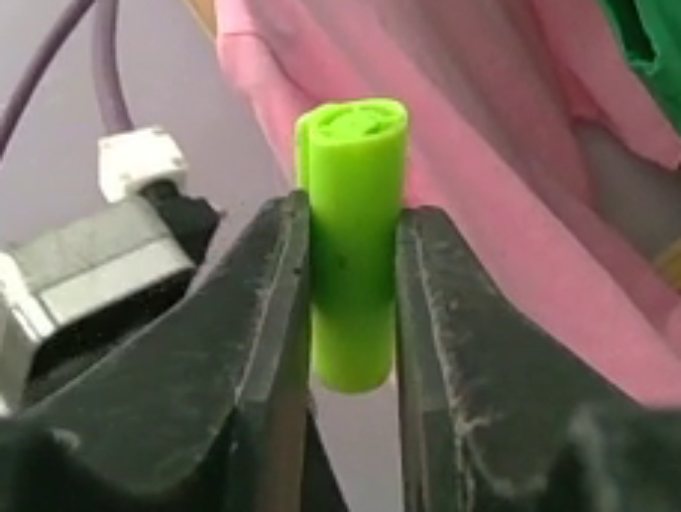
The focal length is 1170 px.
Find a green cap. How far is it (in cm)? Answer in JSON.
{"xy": [349, 147], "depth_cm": 13.2}
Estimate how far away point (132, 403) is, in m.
0.08
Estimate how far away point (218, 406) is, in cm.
8.1
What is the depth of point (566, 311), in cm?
64.8
